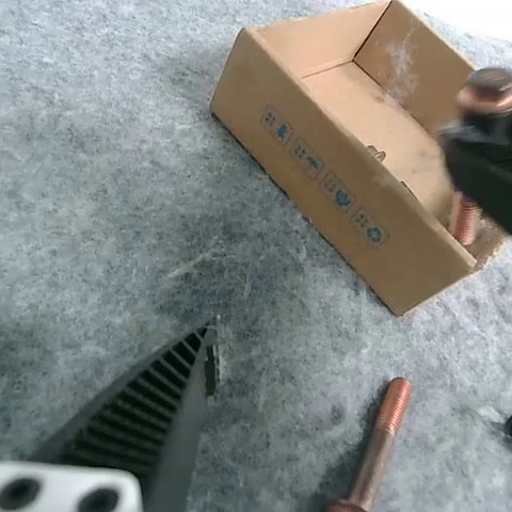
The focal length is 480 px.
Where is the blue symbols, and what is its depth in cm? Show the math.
Pixel: (342, 198)
Edges: (324, 179), (351, 205)
Size in pixels = sqrt((351 - 324)^2 + (205 - 179)^2) = 37 px
True size ≈ 1.8 cm
Depth = focal length * true size / size in pixels = 480 * 1.8 / 37 = 23.4 cm
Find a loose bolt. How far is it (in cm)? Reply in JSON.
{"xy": [377, 448], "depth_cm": 18.8}
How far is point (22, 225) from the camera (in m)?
0.190
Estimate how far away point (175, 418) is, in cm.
9.0
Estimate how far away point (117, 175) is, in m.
0.221
